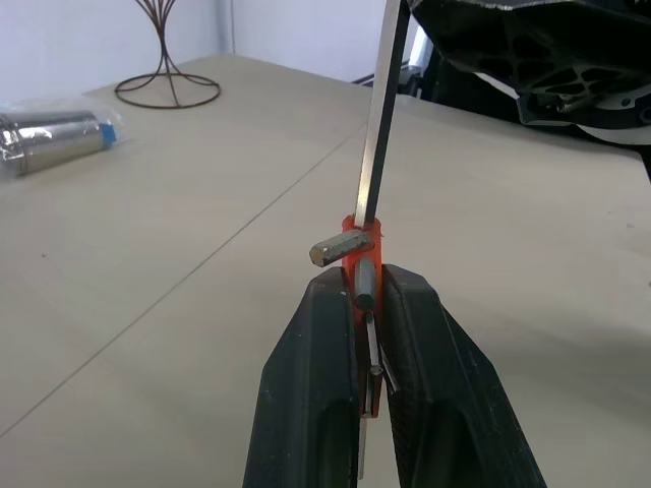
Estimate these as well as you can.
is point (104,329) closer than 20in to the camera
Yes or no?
yes
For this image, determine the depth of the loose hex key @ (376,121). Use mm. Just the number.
85
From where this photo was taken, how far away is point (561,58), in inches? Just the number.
3.2
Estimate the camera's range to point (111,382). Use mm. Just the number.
240
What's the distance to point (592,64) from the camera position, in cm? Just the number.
8.1
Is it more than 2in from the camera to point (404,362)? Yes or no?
yes
